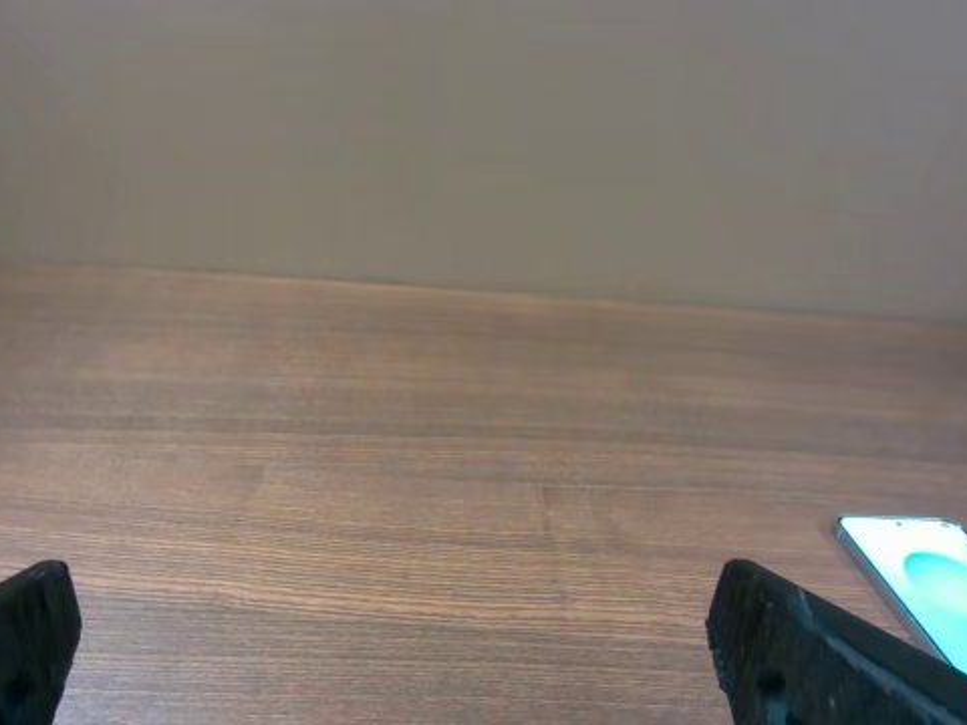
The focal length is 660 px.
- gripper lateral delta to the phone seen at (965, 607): Right 0.274 m
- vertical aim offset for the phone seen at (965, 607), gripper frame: Down 0.171 m
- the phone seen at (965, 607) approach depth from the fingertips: 0.159 m
